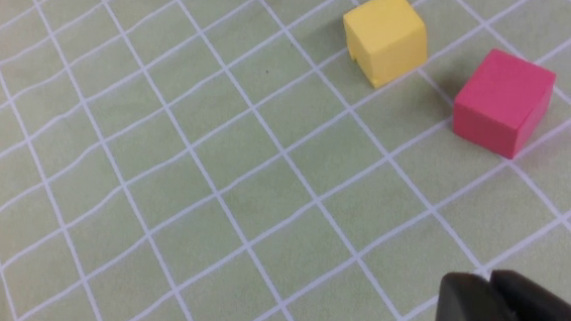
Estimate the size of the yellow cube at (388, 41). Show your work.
Actual size ≈ 4.8 cm
Opposite edges: (367, 2), (405, 73)
Size in pixels = √((405 - 367)² + (73 - 2)²) = 81 px
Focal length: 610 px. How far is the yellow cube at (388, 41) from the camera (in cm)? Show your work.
Distance = focal length · actual size / size in pixels = 610 · 4.8 / 81 = 36.1 cm
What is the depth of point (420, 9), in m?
0.39
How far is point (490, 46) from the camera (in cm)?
36.0
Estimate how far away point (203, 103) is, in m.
0.40
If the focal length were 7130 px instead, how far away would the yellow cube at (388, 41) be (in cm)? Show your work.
Distance = focal length · actual size / size in pixels = 7130 · 4.8 / 81 = 422.5 cm
